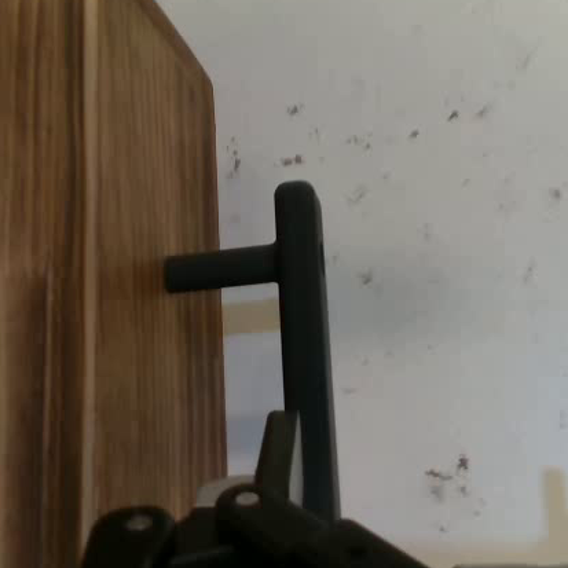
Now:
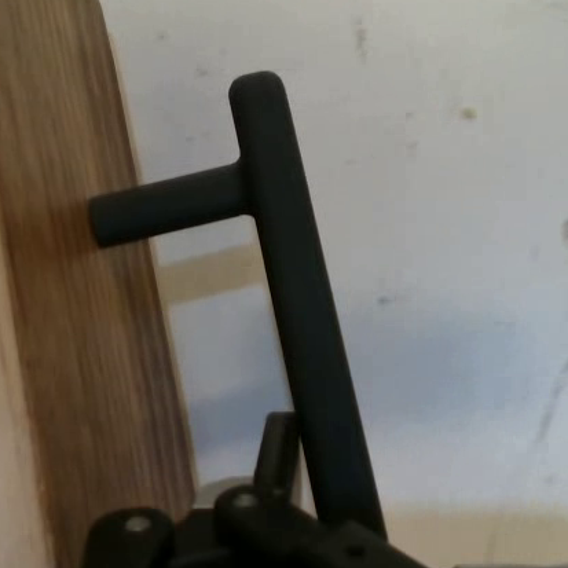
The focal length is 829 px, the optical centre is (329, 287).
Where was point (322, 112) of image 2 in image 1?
out of view
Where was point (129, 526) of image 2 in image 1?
on the gripper
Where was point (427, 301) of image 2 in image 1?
out of view
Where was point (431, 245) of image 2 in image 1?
out of view
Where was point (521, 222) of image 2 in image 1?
out of view
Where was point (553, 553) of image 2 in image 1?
out of view
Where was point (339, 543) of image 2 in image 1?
on the gripper
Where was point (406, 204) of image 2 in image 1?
out of view
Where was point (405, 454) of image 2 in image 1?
out of view
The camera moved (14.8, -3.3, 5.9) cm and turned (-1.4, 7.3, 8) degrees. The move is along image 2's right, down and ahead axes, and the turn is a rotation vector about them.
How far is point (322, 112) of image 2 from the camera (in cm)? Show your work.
Same point in image 1: out of view, so can't triangulate
Depth ~ 28.2 cm
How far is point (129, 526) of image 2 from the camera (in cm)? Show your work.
Same point in image 1: it moves with the camera, so can't triangulate
Depth ~ 12.0 cm
